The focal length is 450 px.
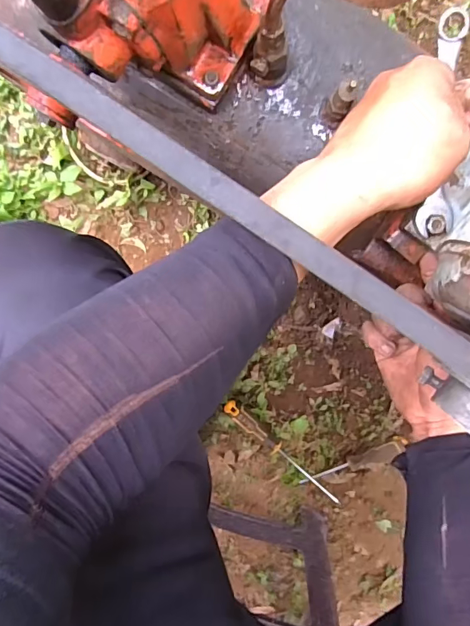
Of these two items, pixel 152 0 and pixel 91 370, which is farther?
pixel 152 0

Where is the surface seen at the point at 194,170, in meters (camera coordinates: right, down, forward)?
(-0.020, -0.070, 0.221)

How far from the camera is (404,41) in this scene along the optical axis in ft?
1.267

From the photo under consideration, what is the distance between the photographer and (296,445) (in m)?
0.718

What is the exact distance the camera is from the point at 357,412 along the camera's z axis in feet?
2.337

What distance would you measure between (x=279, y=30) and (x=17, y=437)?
287 mm

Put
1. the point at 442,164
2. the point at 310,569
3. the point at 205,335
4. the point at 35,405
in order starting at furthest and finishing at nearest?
the point at 310,569
the point at 442,164
the point at 205,335
the point at 35,405

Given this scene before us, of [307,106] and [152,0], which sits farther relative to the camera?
[307,106]

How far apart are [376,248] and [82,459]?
29.1 centimetres

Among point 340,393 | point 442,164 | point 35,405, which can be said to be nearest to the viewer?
point 35,405

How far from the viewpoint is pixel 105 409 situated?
196mm

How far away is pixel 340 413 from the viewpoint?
713 mm

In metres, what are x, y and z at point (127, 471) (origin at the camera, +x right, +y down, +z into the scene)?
(-0.052, 0.076, 0.217)

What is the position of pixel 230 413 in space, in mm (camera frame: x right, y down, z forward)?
(-6, 156, 696)

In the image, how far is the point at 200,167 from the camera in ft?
0.724

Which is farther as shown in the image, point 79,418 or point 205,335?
point 205,335

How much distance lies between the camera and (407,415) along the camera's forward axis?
0.372 meters

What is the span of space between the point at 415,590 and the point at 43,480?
28.9cm

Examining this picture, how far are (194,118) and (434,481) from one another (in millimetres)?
353

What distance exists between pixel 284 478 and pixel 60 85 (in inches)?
25.31

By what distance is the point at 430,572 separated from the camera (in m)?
0.321

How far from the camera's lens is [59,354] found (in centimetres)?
19.7
